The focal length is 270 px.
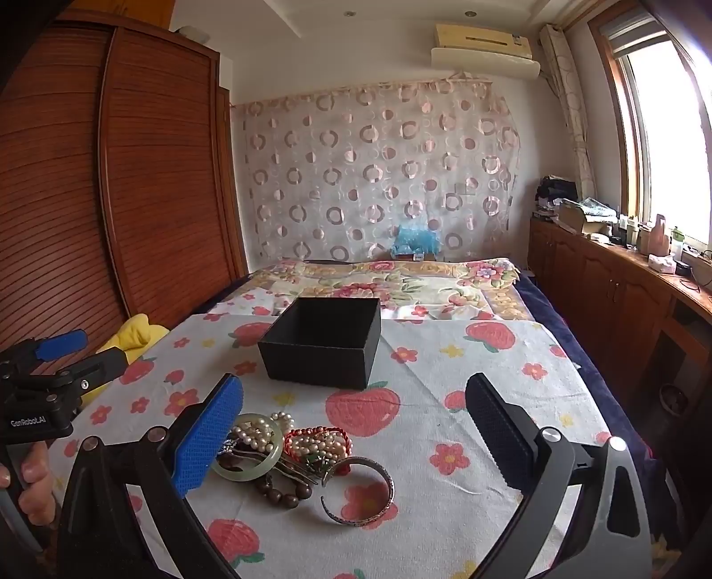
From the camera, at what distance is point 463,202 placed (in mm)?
1917

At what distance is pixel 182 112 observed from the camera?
0.848m

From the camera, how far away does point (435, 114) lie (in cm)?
167.0

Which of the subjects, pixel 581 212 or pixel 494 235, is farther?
pixel 494 235

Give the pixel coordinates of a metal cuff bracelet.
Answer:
(358, 492)

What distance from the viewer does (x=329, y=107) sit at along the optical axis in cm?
177.8

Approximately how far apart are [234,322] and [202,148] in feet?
3.659

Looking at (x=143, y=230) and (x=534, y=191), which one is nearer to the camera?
(x=143, y=230)

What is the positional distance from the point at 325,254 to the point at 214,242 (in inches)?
45.17

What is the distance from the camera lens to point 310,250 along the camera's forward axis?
7.556 ft

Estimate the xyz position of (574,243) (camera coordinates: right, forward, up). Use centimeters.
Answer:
(134.9, 125.6, 34.6)

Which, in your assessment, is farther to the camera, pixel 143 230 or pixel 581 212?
pixel 581 212

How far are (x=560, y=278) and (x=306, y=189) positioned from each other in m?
2.033

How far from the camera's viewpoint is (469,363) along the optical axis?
0.322m

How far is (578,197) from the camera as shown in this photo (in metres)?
1.402

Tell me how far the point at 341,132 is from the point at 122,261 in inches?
70.72

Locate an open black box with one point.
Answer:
[324, 340]

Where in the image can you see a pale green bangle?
(249, 450)

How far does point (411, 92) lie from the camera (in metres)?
1.627

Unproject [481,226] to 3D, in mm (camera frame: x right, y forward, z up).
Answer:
(997, 1939, 583)
